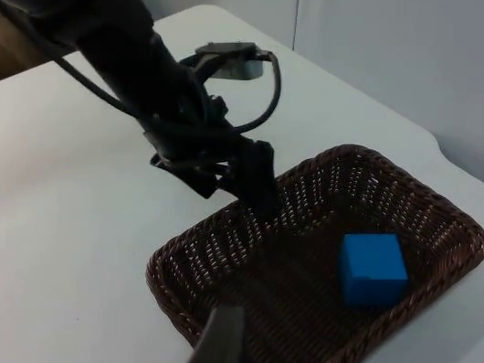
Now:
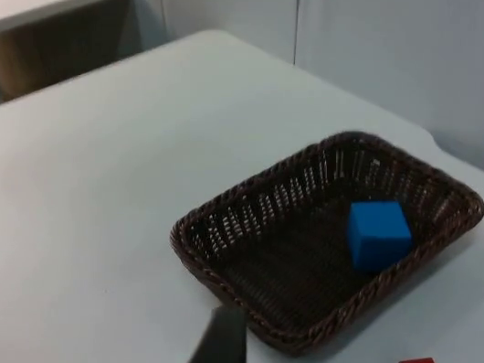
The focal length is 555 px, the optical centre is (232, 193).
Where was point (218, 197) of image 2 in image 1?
[201, 224]
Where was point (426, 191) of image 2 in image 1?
[426, 217]
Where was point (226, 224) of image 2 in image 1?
[209, 251]
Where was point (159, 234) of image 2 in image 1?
[138, 252]
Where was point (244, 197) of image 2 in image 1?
[229, 221]
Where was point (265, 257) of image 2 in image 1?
[250, 286]
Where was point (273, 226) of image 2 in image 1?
[260, 247]
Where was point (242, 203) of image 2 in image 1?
[227, 228]
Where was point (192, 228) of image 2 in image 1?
[170, 258]
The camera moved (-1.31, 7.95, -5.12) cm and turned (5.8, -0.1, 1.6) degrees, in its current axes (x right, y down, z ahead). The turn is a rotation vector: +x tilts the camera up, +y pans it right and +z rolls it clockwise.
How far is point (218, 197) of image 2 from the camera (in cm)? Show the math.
Match in image 1: (201, 224)
Lens distortion: small
With the camera's turn undone = (201, 224) rotated by (-5.8, 0.1, -1.6) degrees = (203, 282)
Shift in y = 282 − 197 = 85 px
Pixels from centre = 282 − 193 = 89 px
Depth = (focal length × move down − pixels from centre × move ahead) / shift = (555 × 7.95 − 89 × (-5.12)) / 85 = (4412.25 − (-455.68)) / 85 = 4867.93 / 85 = 57.3 cm
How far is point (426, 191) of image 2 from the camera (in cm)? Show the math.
Match in image 1: (426, 217)
Lens distortion: small
With the camera's turn undone = (426, 217) rotated by (-5.8, 0.1, -1.6) degrees = (430, 268)
Shift in y = 268 − 191 = 77 px
Pixels from centre = 268 − 193 = 75 px
Depth = (focal length × move down − pixels from centre × move ahead) / shift = (555 × 7.95 − 75 × (-5.12)) / 77 = (4412.25 − (-384)) / 77 = 4796.25 / 77 = 62.3 cm
